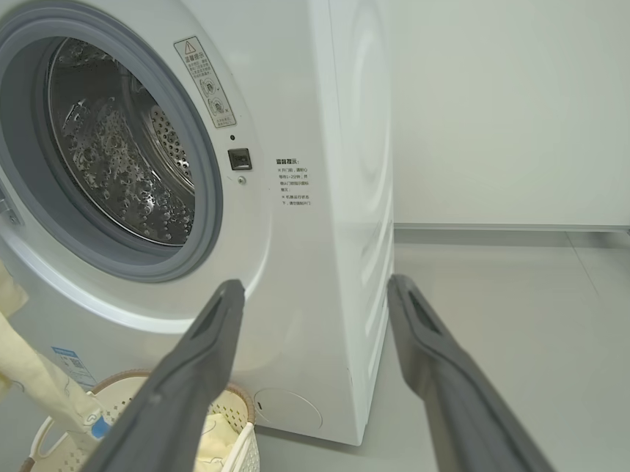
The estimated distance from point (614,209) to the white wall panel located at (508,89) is 40 cm.
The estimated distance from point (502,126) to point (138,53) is 74 cm.
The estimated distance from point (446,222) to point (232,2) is 78 cm.
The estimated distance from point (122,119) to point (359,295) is 46 cm.
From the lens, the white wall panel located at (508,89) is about 75 cm away.
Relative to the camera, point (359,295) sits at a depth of 46 cm.
